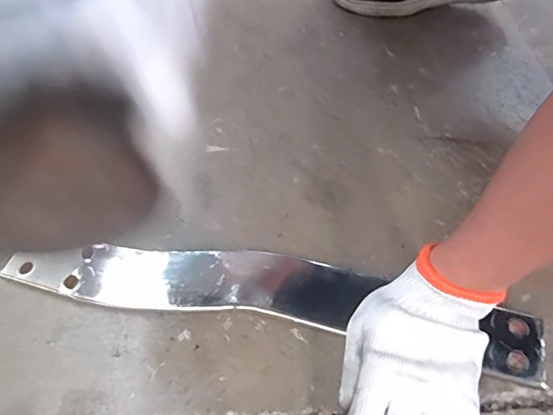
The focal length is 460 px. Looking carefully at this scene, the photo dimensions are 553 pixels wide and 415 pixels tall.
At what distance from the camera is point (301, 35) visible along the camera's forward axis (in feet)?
2.04

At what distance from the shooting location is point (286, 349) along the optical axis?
0.38m

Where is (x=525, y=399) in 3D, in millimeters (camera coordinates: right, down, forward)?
(195, 151, 358)

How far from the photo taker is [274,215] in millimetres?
453

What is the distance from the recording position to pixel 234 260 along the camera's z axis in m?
0.42

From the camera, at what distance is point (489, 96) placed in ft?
1.76

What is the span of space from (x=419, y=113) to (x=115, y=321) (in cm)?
38.6

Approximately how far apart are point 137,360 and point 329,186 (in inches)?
9.52

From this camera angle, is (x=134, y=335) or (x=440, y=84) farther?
(x=440, y=84)

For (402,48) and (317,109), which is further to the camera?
(402,48)

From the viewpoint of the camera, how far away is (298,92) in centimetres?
55.4

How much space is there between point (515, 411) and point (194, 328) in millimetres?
261

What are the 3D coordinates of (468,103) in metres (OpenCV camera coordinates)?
(0.224, -0.121, 0.535)

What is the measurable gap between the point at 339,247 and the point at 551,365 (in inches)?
7.67

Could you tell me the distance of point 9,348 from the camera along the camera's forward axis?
0.40m

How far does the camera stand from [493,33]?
1.978 feet

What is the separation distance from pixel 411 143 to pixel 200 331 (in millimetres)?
295

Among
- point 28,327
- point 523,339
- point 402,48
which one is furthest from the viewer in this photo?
point 402,48

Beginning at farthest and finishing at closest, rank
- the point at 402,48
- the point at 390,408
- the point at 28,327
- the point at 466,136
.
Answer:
the point at 402,48, the point at 466,136, the point at 28,327, the point at 390,408

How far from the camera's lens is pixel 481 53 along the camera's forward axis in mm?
584

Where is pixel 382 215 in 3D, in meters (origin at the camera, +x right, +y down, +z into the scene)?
(0.104, 0.007, 0.448)

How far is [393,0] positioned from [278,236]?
1.268ft

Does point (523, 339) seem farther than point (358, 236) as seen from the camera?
No
